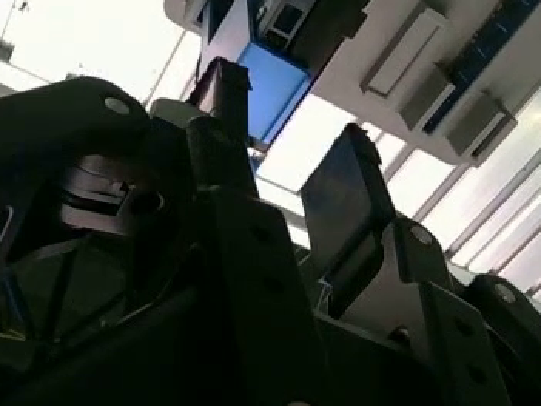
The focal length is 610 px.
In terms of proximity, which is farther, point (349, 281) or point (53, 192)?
point (349, 281)

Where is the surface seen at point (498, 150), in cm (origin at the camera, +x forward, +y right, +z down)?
(38.9, 14.4, -3.4)

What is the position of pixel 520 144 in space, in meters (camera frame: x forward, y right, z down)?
(0.388, 0.157, -0.037)

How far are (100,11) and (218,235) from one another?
270mm

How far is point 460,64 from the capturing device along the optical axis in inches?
13.18

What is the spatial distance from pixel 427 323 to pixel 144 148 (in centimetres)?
5.7

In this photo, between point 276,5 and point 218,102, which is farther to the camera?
point 276,5

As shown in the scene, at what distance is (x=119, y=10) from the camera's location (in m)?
0.319

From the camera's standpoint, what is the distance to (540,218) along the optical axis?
1.400ft

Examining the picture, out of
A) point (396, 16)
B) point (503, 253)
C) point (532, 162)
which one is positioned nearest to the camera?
point (396, 16)

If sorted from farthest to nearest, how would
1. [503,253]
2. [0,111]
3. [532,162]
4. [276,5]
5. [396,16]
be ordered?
1. [503,253]
2. [532,162]
3. [396,16]
4. [276,5]
5. [0,111]

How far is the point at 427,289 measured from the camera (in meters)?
0.105

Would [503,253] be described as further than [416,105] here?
Yes

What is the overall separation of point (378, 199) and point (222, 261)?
0.059 metres

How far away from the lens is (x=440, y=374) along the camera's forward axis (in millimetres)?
89

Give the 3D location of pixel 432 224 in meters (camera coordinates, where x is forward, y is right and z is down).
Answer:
(0.421, 0.109, 0.014)

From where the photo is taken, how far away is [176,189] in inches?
4.39

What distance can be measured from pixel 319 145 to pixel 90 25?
6.01 inches

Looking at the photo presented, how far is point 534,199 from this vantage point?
41.6 centimetres

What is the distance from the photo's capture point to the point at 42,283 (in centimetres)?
139.2

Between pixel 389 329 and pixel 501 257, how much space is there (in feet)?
1.210

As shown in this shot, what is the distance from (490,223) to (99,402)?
395mm

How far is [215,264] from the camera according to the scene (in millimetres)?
85
